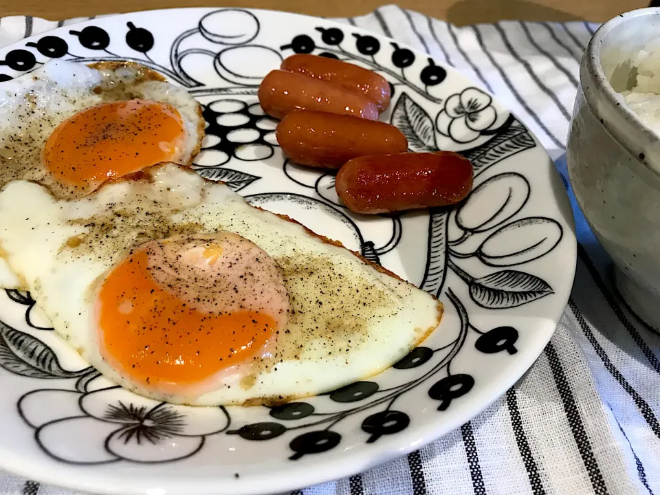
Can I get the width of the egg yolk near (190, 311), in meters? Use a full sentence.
Measured across, the egg yolk near (190, 311) comes to 0.052 m.
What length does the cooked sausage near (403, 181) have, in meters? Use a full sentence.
The actual length of the cooked sausage near (403, 181) is close to 0.045 m.
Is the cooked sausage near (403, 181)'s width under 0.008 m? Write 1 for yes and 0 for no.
0
